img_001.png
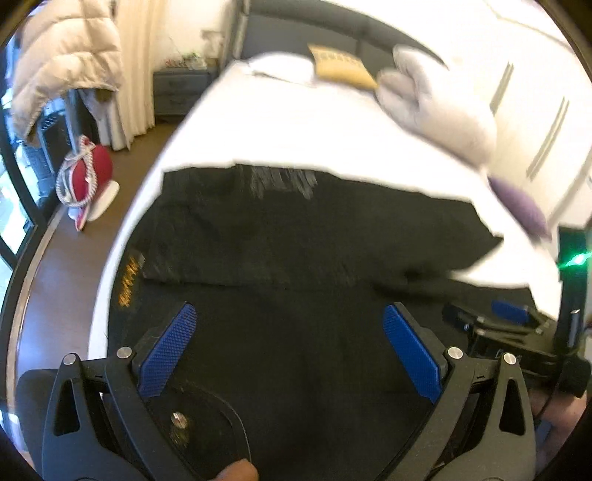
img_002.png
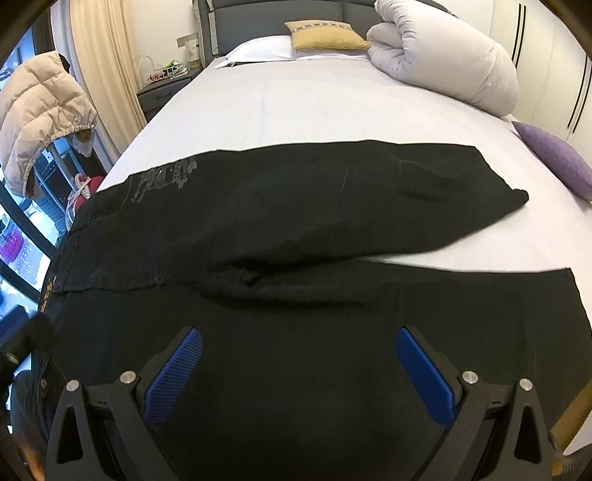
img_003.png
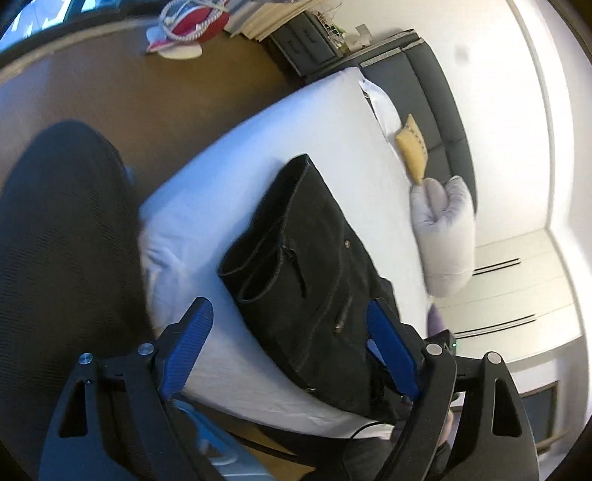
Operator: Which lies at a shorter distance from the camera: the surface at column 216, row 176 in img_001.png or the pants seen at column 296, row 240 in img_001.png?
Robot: The pants seen at column 296, row 240 in img_001.png is in front.
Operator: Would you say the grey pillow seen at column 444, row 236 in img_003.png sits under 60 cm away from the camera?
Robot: no
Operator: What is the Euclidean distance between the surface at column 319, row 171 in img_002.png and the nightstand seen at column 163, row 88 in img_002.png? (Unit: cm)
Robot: 162.4 cm or so.
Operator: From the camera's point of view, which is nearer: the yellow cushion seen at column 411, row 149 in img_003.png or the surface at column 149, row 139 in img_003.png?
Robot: It's the surface at column 149, row 139 in img_003.png.
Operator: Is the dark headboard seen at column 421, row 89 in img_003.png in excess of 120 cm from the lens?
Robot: yes
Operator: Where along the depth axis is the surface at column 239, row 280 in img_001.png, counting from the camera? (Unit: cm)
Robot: Looks like 24.5 cm.
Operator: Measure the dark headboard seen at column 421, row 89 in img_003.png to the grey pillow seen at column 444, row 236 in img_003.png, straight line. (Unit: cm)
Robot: Around 132.0 cm, point to point.
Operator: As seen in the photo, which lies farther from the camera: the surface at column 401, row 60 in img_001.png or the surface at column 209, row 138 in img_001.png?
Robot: My answer is the surface at column 401, row 60 in img_001.png.
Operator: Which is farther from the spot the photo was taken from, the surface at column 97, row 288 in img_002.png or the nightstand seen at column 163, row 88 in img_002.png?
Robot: The nightstand seen at column 163, row 88 in img_002.png is the farther one.
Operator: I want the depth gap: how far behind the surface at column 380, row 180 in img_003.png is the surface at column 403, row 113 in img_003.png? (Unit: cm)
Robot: Roughly 81.4 cm.
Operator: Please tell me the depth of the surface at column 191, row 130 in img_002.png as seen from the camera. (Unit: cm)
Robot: Looks like 40.6 cm.
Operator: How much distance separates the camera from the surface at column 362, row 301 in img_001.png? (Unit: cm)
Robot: That's 26.2 cm.
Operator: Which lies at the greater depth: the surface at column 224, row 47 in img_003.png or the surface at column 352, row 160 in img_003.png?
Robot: The surface at column 224, row 47 in img_003.png is deeper.
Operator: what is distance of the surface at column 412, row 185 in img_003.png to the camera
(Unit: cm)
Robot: 166.7 cm from the camera.
